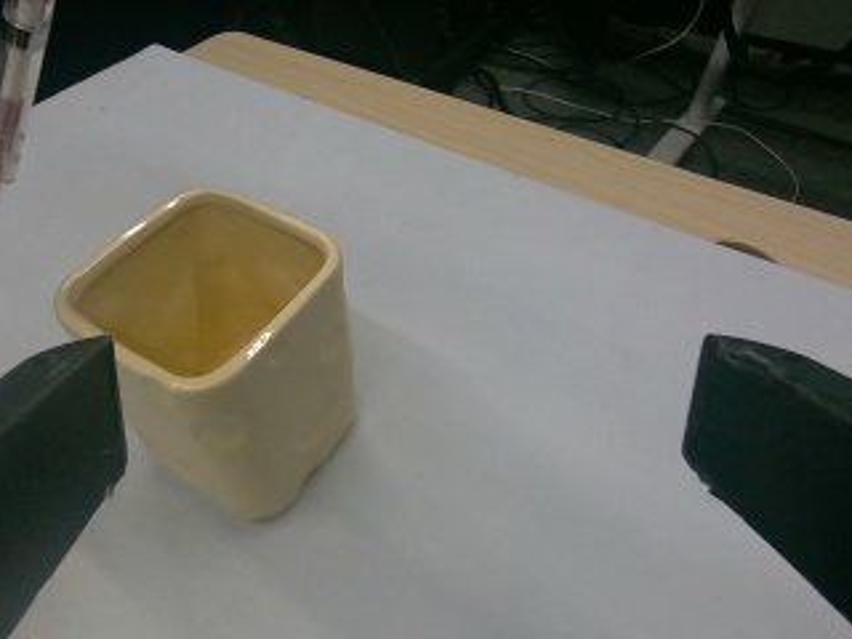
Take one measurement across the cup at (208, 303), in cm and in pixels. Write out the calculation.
Physical size ≈ 12.2 cm
Opposite edges: (146, 220), (324, 456)
Apparent size = √((324 - 146)² + (456 - 220)²) = 296 px
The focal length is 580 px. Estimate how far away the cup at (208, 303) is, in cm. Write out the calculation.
Depth = focal length × physical size / apparent size = 580 × 12.2 / 296 = 23.9 cm
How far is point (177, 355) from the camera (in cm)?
26.7
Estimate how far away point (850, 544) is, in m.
0.064
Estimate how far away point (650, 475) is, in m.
0.254
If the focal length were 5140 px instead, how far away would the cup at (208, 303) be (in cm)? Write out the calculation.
Depth = focal length × physical size / apparent size = 5140 × 12.2 / 296 = 211.9 cm
